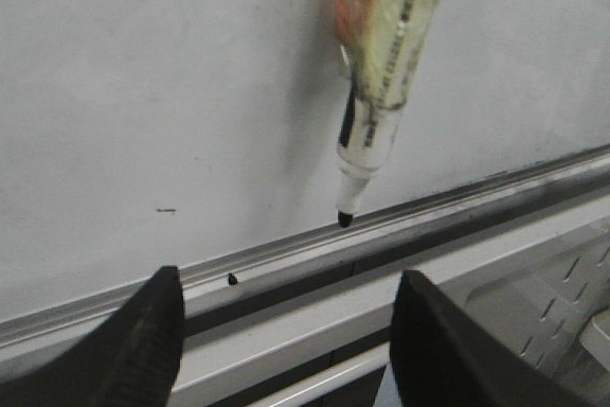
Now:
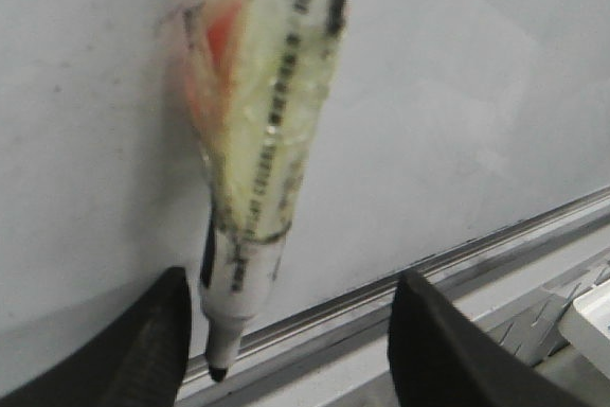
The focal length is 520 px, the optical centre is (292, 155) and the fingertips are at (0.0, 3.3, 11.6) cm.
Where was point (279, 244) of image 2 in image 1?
[398, 113]
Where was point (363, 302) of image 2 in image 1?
[445, 205]
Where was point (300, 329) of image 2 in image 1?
[394, 219]
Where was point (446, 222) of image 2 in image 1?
[518, 141]
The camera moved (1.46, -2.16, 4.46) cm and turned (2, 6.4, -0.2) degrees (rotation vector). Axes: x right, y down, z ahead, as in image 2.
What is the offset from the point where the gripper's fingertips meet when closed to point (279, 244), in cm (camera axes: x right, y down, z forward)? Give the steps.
In image 1: (398, 113)
Lens distortion: small
With the camera's turn undone = (398, 113) rotated by (-2, -6.4, 0.2) degrees = (339, 132)
Shift in y = 132 - 244 = -112 px
Pixels from centre = 132 - 155 = -23 px
Depth = (focal length * move down - pixels from centre * move ahead) / shift = (520 * (-2.16) - (-23) * 4.46) / (-112) = (-1123.2 - (-102.58)) / (-112) = -1020.62 / (-112) = 9.1 cm
Right of the camera = (x - centre x) * depth / focal length = (279 - 292) * 9.1 / 520 = -0.2 cm
Down from the camera = (y - centre y) * depth / focal length = (244 - 155) * 9.1 / 520 = 1.6 cm
From the fingertips = (right, down, depth) - fingertips = (-0.2, 1.6, 9.1) - (0.0, 3.3, 11.6) = (-0.2, -1.7, -2.5) cm
Would closing now pinch that exact spot? no
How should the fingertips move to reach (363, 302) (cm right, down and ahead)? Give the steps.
In image 1: (445, 205)
Lens distortion: small
With the camera's turn undone = (445, 205) rotated by (-2, -6.4, 0.2) degrees = (384, 222)
Shift in y = 222 - 302 = -80 px
Pixels from centre = 222 - 155 = 67 px
Depth = (focal length * move down - pixels from centre * move ahead) / shift = (520 * (-2.16) - 67 * 4.46) / (-80) = (-1123.2 - 298.82) / (-80) = -1422.02 / (-80) = 17.8 cm
Right of the camera = (x - centre x) * depth / focal length = (363 - 292) * 17.8 / 520 = 2.4 cm
Down from the camera = (y - centre y) * depth / focal length = (302 - 155) * 17.8 / 520 = 5.0 cm
From the fingertips = (right, down, depth) - fingertips = (2.4, 5.0, 17.8) - (0.0, 3.3, 11.6) = (2.4, 1.7, 6.2) cm
Would closing now pinch that exact spot? no
